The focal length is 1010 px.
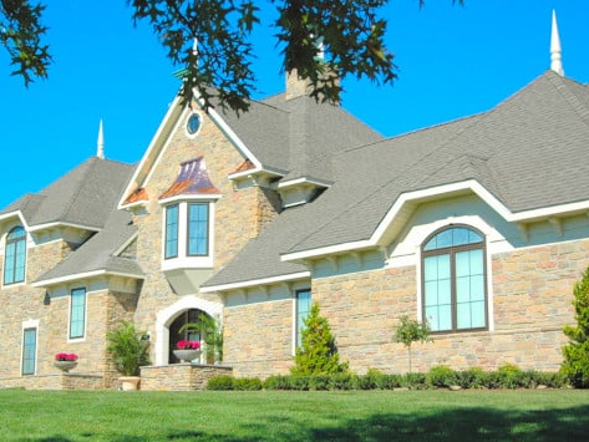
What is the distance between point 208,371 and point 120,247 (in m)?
7.63

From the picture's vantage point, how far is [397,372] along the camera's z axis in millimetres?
21836

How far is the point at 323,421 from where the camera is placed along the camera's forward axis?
1332 cm

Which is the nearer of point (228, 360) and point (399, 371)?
point (399, 371)

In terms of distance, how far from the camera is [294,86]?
34401 mm

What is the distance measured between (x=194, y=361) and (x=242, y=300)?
2.94 m

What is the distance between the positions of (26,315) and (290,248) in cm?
1596

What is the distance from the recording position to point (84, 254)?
3399 cm

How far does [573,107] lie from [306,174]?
8376mm

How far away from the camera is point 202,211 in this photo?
99.0ft

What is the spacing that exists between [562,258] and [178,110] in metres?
15.2

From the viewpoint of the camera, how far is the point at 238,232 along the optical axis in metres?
29.3

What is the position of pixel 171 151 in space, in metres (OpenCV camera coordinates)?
(-3.94, -2.23, 31.98)

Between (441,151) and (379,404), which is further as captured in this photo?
(441,151)

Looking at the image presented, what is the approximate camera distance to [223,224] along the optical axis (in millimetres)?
29827

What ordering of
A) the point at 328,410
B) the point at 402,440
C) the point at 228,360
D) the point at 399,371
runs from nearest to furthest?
the point at 402,440 < the point at 328,410 < the point at 399,371 < the point at 228,360

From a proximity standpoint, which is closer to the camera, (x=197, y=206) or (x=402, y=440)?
(x=402, y=440)

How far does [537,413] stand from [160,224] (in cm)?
1958

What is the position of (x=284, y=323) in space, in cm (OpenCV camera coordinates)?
(-26, 262, 2586)

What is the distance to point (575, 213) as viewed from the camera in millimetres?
19290

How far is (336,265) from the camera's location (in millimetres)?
23523

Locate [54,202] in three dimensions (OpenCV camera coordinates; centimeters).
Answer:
(-899, -70, 3730)

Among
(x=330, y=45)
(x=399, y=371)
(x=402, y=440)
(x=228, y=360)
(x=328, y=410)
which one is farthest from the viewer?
(x=228, y=360)
